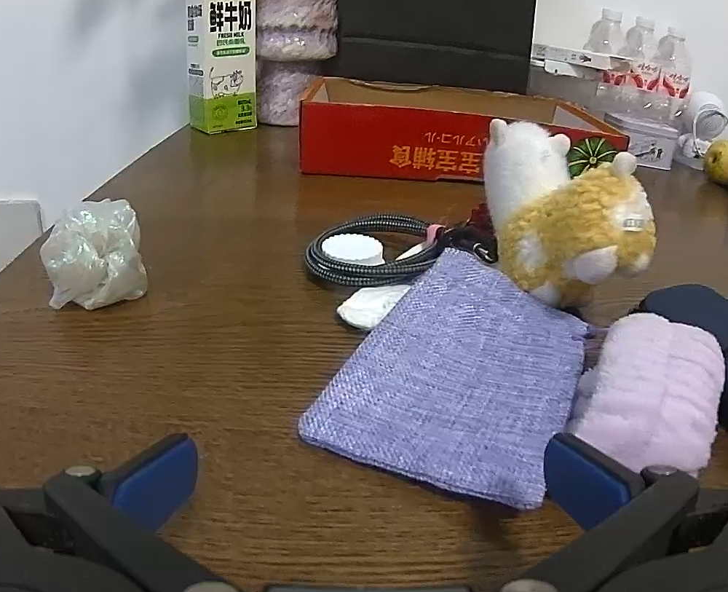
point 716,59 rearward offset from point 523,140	42.8 cm
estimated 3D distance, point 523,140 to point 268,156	33.6 cm
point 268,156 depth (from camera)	56.9 cm
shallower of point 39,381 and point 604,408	Point 604,408
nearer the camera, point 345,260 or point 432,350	Point 432,350
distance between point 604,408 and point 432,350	9.0 cm
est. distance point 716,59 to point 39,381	102.4 cm
